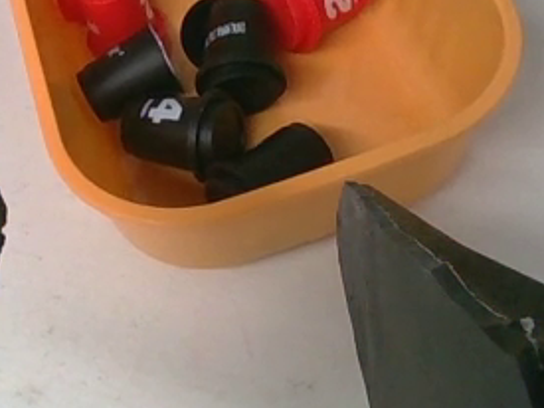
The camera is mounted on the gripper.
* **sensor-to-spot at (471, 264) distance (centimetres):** 11
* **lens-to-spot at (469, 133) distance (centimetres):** 25
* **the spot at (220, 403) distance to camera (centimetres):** 27
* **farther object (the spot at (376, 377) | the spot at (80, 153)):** spot at (80, 153)
